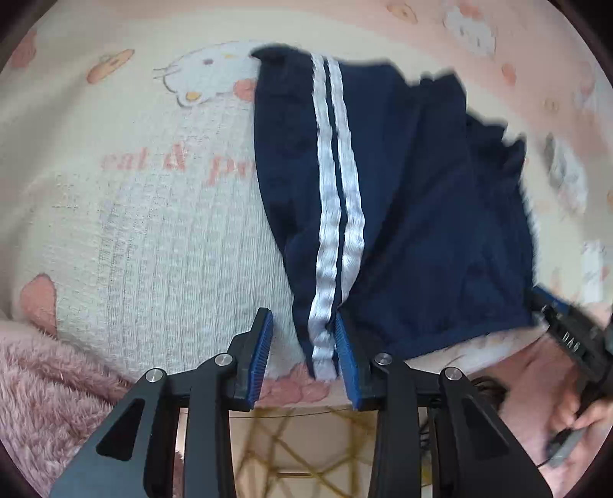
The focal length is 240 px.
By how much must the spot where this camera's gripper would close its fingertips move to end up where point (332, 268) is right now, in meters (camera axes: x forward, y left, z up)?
(-0.013, -0.014, 0.028)

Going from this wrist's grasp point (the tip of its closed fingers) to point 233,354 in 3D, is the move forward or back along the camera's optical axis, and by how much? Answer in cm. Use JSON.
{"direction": "back", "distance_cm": 5.1}

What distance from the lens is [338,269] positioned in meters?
0.118

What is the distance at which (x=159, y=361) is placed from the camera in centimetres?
10.5

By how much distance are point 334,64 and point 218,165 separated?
14.6 centimetres

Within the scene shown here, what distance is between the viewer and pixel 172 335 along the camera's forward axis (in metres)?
0.109

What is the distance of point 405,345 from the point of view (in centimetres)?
12.3

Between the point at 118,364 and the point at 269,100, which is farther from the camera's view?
the point at 269,100

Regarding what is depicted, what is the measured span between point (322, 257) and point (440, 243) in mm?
85

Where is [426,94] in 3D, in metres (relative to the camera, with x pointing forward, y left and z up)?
(0.177, -0.127, 0.167)

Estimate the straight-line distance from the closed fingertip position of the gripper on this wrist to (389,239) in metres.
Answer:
0.067

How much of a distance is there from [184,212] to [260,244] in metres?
0.049

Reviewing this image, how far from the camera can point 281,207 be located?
129 millimetres

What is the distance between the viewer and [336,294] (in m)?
0.116

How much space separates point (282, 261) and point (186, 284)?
0.181 ft

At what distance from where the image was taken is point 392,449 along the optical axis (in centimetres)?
4.1

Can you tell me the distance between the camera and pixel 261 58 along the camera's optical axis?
0.501ft

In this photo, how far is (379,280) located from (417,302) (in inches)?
1.15

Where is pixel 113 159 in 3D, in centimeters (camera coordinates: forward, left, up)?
(11.4, 13.3, 6.8)

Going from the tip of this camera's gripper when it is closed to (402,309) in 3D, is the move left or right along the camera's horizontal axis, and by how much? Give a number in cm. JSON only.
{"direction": "right", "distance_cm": 5.8}

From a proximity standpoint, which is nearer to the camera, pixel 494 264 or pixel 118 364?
pixel 118 364

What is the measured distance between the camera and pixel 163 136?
0.410 ft

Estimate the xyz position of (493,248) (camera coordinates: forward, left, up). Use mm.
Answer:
(145, -153, 6)
